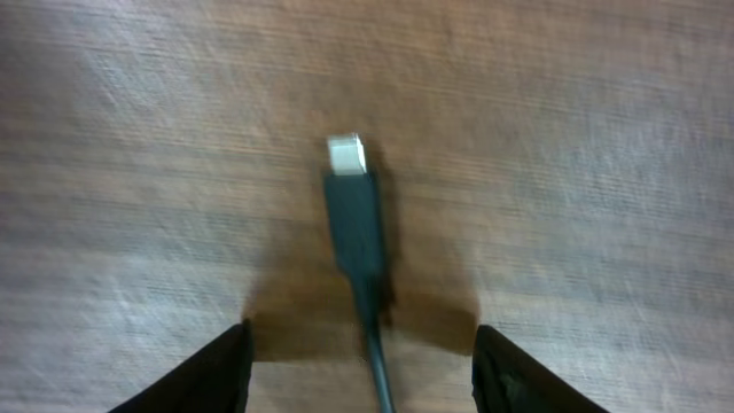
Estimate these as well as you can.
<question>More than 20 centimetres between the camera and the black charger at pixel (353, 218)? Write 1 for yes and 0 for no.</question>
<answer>0</answer>
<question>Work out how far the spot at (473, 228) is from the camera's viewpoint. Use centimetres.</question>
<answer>About 9.0 centimetres</answer>
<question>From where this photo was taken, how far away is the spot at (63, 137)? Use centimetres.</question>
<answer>About 8.2 centimetres</answer>
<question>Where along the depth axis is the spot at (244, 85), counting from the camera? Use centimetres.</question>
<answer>About 8.0 centimetres</answer>
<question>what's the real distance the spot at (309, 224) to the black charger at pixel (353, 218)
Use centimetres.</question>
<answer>About 1.2 centimetres</answer>
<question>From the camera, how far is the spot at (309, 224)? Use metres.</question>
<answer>About 0.089 metres</answer>
